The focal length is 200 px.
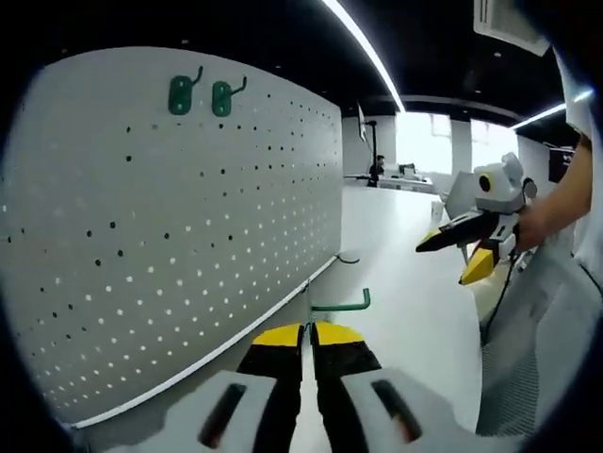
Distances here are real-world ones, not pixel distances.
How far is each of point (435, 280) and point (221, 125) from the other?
1.587 ft

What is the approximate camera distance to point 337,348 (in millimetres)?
73

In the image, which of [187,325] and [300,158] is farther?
[300,158]

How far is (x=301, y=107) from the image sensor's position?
0.290 m

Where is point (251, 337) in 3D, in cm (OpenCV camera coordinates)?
(-7.9, 15.9, 26.1)

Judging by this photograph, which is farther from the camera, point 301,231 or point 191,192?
point 301,231

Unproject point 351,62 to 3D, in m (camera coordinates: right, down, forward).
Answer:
(0.841, -2.936, 2.490)

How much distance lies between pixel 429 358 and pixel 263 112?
1.324 ft

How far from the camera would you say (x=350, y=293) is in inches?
14.19

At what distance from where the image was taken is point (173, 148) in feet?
0.481

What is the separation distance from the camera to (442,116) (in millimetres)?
3746

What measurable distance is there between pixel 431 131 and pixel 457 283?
5554mm

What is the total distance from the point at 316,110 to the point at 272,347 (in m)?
0.373

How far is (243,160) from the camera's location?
0.221m

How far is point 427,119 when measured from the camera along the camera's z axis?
400.3 cm

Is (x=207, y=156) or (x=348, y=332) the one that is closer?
(x=348, y=332)

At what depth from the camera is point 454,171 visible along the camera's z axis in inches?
158.60

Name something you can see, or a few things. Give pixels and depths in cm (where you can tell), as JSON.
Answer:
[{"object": "white table", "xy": [396, 283], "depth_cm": 37.9}, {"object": "white pegboard", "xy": [170, 236], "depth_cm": 16.1}, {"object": "green hook", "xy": [343, 308]}]
